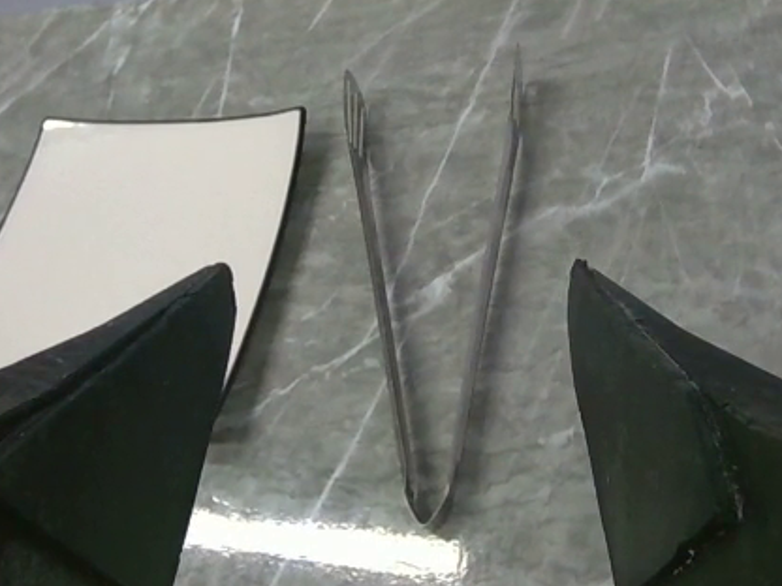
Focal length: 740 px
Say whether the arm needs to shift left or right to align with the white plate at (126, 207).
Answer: Left.
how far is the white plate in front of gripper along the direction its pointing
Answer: Around 0.218 m.
